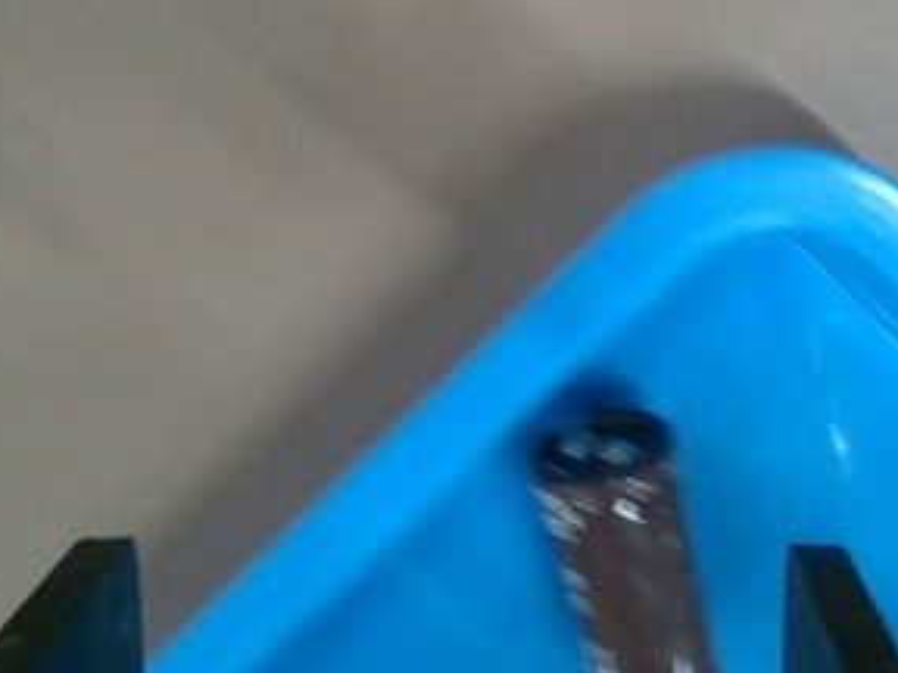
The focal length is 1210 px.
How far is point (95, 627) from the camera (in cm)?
13.9
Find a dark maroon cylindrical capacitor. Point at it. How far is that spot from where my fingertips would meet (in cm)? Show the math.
Where the fingertips would meet: pixel (461, 619), depth ≈ 16.4 cm
Dark maroon cylindrical capacitor: pixel (606, 484), depth ≈ 22.5 cm
Forward = object depth - fingertip depth = 22.5 - 16.4 = 6.1 cm
Right of the fingertips ≈ 2.3 cm
Down from the fingertips ≈ -0.2 cm
Total distance = √(forward² + right² + down²) = √(6.1² + 2.3² + (-0.2)²) = 6.5 cm
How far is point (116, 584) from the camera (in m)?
0.145
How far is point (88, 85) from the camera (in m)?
0.237
